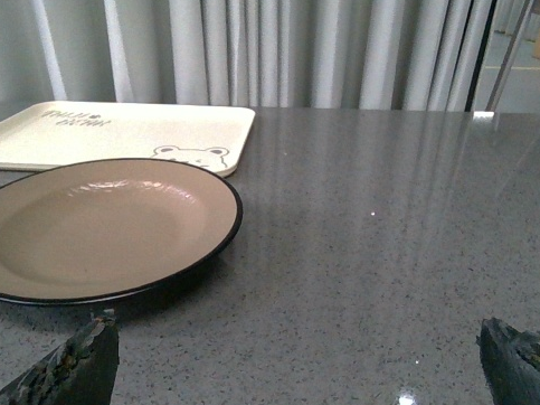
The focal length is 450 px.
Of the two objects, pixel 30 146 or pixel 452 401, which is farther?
pixel 30 146

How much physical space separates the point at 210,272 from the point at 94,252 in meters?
0.096

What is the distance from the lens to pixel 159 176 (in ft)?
1.446

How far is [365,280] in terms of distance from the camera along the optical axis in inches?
14.15

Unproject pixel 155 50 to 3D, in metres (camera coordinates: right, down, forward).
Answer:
(-0.203, -0.269, 0.801)

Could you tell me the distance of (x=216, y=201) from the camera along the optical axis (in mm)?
391

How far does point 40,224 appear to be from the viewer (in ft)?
1.231

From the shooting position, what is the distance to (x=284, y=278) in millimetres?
360

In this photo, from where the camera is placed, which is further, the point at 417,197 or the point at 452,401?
the point at 417,197

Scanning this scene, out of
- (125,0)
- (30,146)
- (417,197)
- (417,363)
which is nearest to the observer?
(417,363)

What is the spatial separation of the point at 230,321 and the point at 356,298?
98mm

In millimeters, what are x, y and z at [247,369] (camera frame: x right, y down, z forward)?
(-14, 105, 272)

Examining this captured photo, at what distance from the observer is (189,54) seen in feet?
2.527

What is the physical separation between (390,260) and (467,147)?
0.346m

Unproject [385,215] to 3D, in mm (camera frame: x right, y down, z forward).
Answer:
(117, 14, 460)

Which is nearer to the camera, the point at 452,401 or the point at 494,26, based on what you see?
the point at 452,401

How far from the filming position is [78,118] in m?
0.731

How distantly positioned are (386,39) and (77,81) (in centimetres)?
54.8

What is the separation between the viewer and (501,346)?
3.63 inches

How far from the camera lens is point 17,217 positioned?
36.7cm

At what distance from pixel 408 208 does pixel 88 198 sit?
1.064ft

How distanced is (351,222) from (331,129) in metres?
0.304

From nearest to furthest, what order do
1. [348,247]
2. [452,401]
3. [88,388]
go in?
[88,388]
[452,401]
[348,247]
